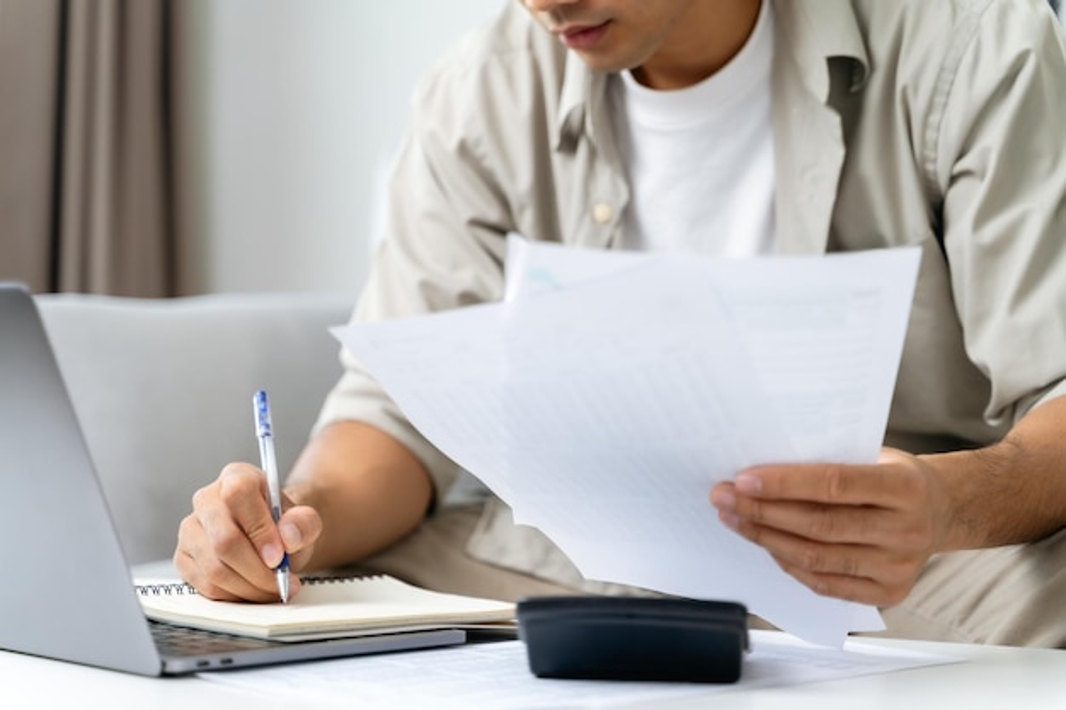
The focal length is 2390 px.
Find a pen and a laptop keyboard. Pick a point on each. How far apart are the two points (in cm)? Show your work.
Pen: pixel (271, 479), depth ≈ 152.7 cm
Laptop keyboard: pixel (200, 641), depth ≈ 139.7 cm
Gap in the image plane ≈ 9.2 cm
Depth gap = 152.7 - 139.7 = 13.0 cm
Distance = √(gap in the image plane² + depth gap²) = √(9.2² + 13.0²) = 15.9 cm
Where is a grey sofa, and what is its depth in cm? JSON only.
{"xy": [186, 392], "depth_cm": 222.5}
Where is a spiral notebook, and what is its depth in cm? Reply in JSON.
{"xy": [324, 608], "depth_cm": 146.8}
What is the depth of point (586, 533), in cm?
139.3
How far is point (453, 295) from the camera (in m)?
2.04
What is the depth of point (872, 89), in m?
1.85
